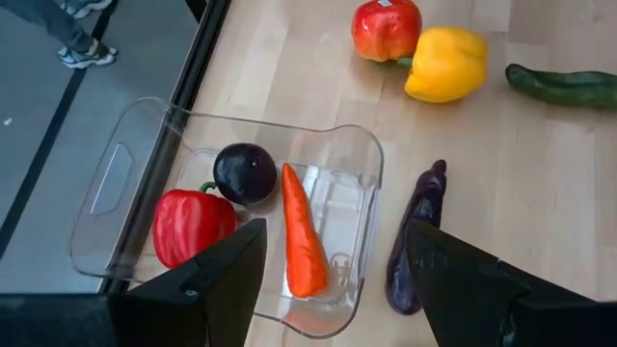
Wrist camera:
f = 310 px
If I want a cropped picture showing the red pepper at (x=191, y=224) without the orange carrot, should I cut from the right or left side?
right
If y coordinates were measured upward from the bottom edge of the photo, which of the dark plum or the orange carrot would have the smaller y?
the orange carrot
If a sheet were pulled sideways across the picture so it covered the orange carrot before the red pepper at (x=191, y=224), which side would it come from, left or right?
right
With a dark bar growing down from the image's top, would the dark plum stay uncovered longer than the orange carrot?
no
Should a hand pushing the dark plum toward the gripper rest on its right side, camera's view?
no
